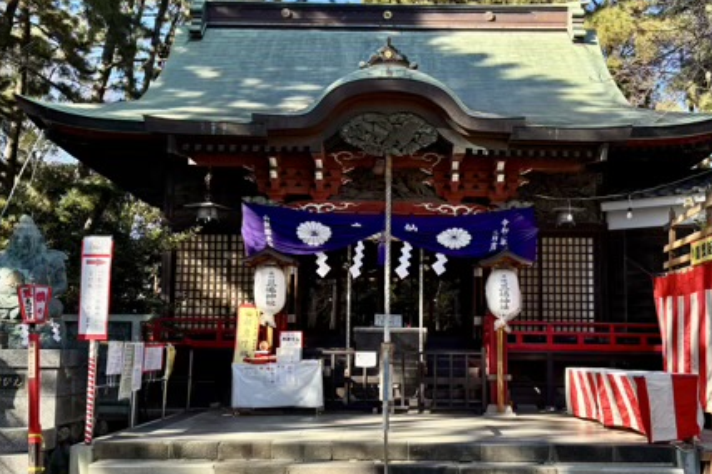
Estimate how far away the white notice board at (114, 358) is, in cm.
756.6
